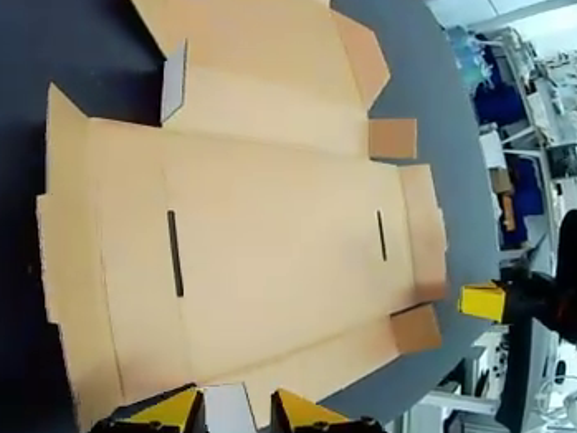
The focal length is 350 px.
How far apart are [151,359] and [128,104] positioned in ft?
0.432

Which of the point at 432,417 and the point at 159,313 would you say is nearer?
the point at 159,313

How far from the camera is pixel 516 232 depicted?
11.728 ft

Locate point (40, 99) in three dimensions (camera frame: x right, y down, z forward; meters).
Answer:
(-0.116, -0.062, 0.132)

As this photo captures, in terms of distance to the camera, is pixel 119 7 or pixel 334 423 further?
pixel 119 7

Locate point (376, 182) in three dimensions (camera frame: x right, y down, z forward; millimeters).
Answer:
(78, -31, 306)

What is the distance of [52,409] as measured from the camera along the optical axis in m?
0.111

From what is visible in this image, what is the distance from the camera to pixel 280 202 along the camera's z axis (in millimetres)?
223

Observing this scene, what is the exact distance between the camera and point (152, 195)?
0.165 meters

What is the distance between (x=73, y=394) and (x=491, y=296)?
0.923 feet

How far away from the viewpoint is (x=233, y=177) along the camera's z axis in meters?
0.201

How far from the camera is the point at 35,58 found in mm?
132

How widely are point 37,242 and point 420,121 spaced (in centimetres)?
42.5

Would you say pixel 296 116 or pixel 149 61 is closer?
pixel 149 61

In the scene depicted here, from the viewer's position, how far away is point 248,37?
0.231m

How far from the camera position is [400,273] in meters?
0.311

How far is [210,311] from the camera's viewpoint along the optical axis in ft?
0.574

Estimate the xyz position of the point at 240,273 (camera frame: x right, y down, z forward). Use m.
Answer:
(-0.027, 0.032, 0.192)

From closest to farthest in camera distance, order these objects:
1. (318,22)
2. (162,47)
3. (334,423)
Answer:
1. (334,423)
2. (162,47)
3. (318,22)

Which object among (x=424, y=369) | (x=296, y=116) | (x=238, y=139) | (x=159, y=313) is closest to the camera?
(x=159, y=313)

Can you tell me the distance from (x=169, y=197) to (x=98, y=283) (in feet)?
0.192

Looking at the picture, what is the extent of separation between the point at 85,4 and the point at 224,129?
120 mm

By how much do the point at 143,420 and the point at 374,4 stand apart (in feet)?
1.715
